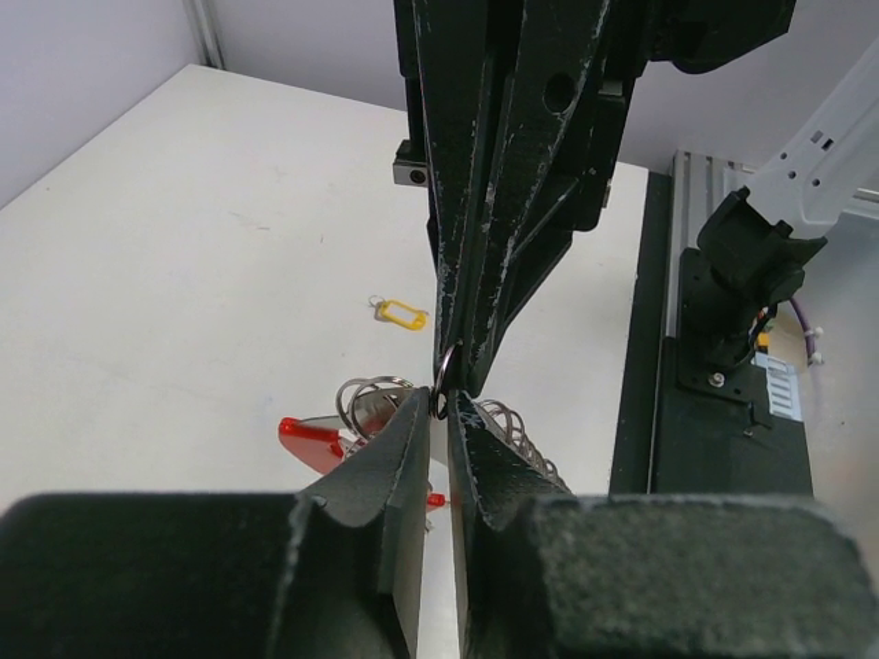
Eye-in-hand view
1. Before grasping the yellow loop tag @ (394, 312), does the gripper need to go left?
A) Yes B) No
A
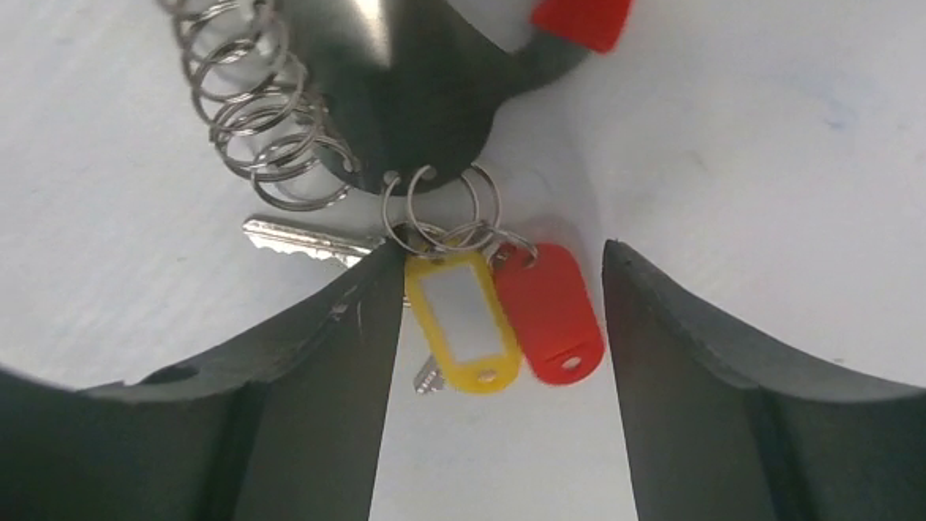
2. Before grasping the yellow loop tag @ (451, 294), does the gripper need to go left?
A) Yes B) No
A
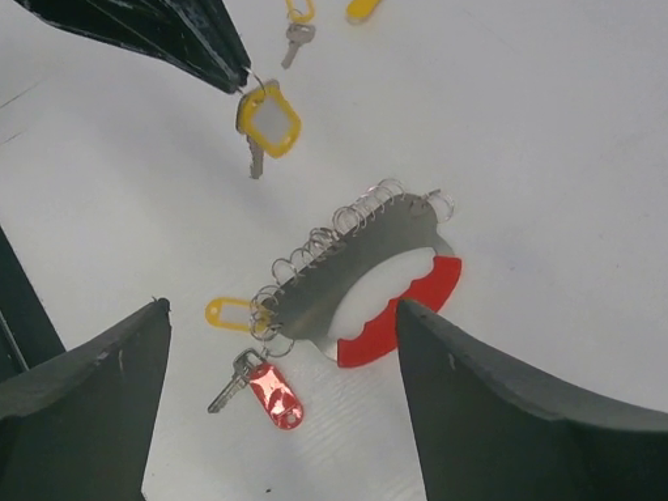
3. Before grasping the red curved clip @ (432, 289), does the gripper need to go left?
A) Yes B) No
B
